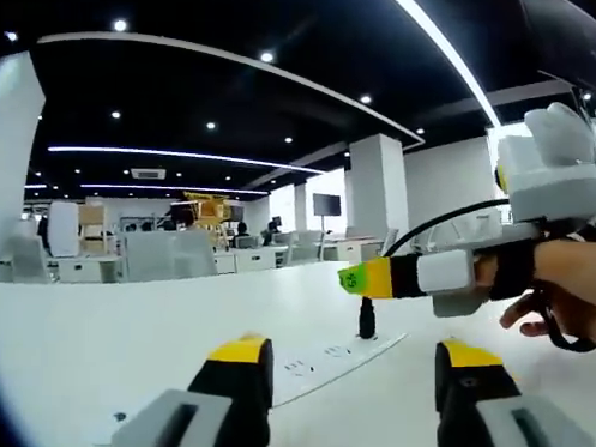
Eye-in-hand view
strip pixel - column 324, row 361
distant one of the spot at column 282, row 187, the spot at column 254, row 380 - The spot at column 282, row 187.
